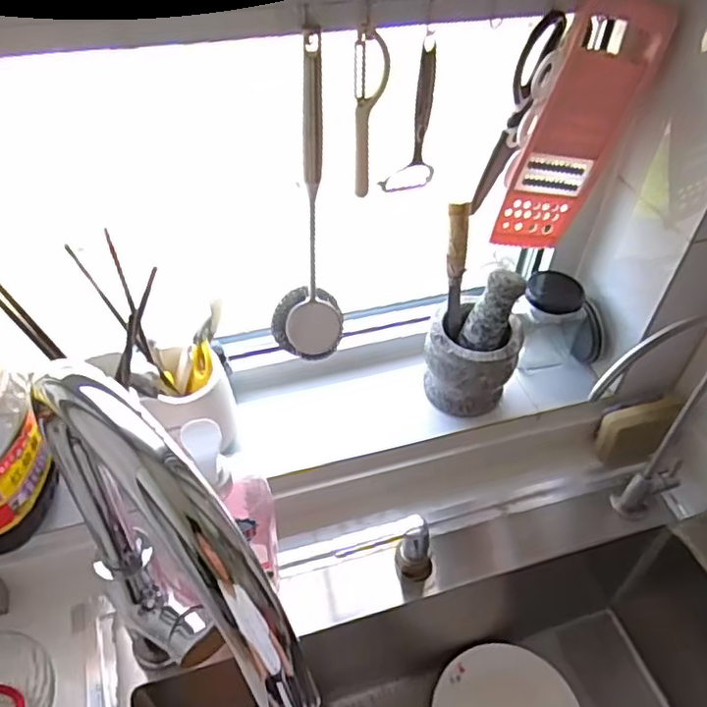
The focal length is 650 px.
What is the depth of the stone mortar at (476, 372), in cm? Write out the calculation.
Opposite edges: (445, 312), (445, 414)
Actual size ≈ 11.6 cm
Apparent size = 414 - 312 = 102 px
Depth = focal length · actual size / apparent size = 650 · 11.6 / 102 = 73.9 cm
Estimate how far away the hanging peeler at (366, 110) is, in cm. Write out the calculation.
Opposite edges: (367, 25), (367, 195)
Actual size ≈ 14.9 cm
Apparent size = 195 - 25 = 170 px
Depth = focal length · actual size / apparent size = 650 · 14.9 / 170 = 57.0 cm
